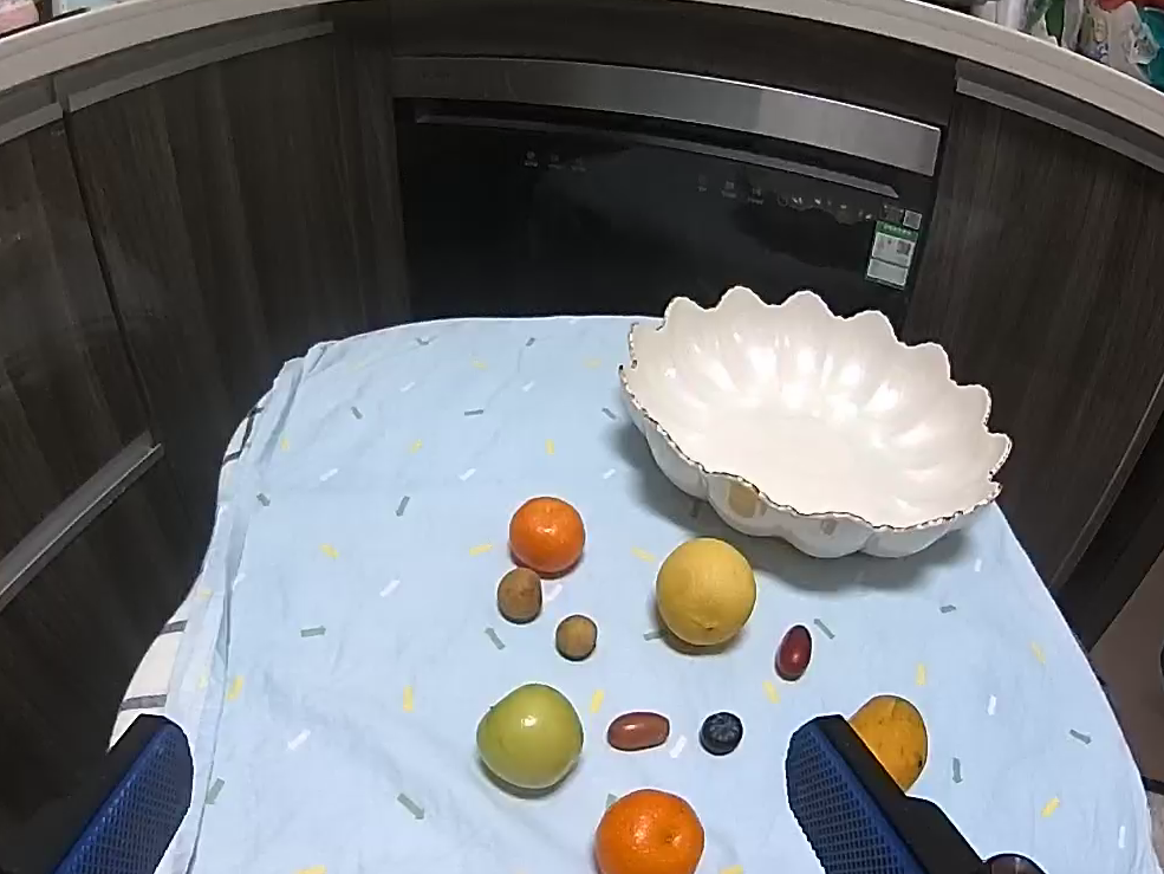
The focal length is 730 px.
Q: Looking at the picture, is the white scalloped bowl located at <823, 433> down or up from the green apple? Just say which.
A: up
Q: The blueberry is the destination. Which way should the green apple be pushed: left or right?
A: right
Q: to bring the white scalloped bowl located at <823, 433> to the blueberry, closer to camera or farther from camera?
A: closer
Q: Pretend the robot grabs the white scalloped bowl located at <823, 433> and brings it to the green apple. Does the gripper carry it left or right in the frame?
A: left
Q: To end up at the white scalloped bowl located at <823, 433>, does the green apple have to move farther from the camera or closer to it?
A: farther
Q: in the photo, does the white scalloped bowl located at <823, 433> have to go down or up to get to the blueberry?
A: down
